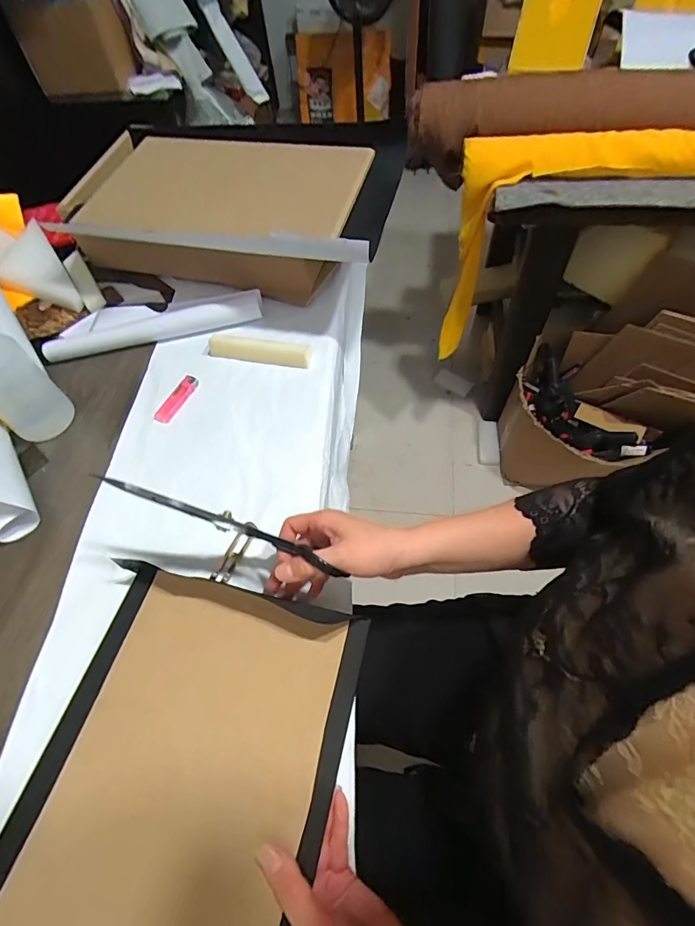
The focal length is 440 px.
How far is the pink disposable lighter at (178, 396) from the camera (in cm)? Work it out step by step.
Endpoints: (195, 377), (158, 422)
Real size ≈ 8.0 cm
Apparent size = √((195 - 158)² + (422 - 377)²) = 58 px
Depth = focal length × real size / apparent size = 440 × 8.0 / 58 = 60.7 cm
